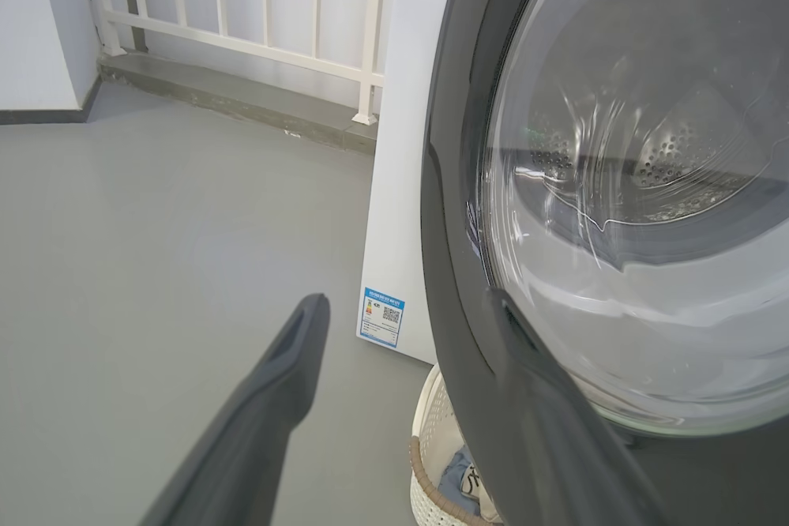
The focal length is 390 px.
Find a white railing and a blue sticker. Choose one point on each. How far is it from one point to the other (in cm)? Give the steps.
White railing: pixel (243, 44), depth ≈ 119.2 cm
Blue sticker: pixel (383, 317), depth ≈ 57.8 cm
Gap in the image plane ≈ 86.1 cm
Depth gap = 119.2 - 57.8 = 61.4 cm
Distance = √(gap in the image plane² + depth gap²) = √(86.1² + 61.4²) = 105.8 cm
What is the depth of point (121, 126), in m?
1.080
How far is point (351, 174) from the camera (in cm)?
107.4
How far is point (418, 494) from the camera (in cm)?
39.0
